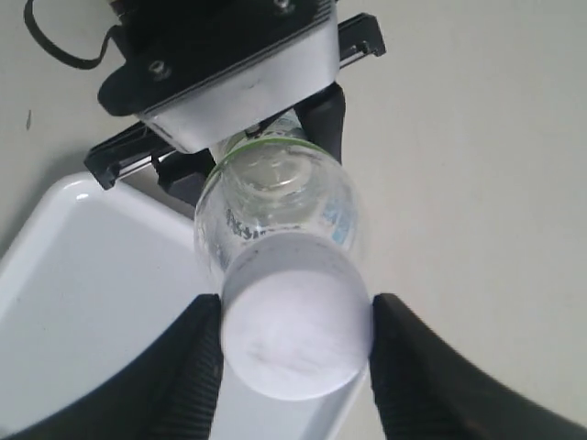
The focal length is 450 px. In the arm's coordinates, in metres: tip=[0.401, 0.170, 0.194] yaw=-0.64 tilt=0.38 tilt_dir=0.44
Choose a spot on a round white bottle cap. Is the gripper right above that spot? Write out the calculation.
Round white bottle cap: pixel (293, 331)
Spot straight below the gripper: (234, 241)
Offset right in the picture ≈ -0.005 m, ignoring height (the point only appears right of the landing spot because of the viewpoint)
Offset up in the picture ≈ 0.007 m, ignoring height (the point only appears below the landing spot because of the viewpoint)
Picture right, in the arm's axes = (cos(yaw), sin(yaw)) = (cos(-0.64), sin(-0.64)) = (0.802, -0.597)
Picture up, in the arm's axes = (-sin(yaw), cos(yaw)) = (0.597, 0.802)
Move = offset right × picture right + offset up × picture up = -0.005 × (0.802, -0.597) + 0.007 × (0.597, 0.802) = (0.000, 0.009) m
Target = tip + move = (0.401, 0.170) + (0.000, 0.009) = (0.401, 0.179) m
Length of the move = √(0.000² + 0.009²) = 0.009 m
Lined up (within 0.02 m)? 0.009 < 0.02, so yes
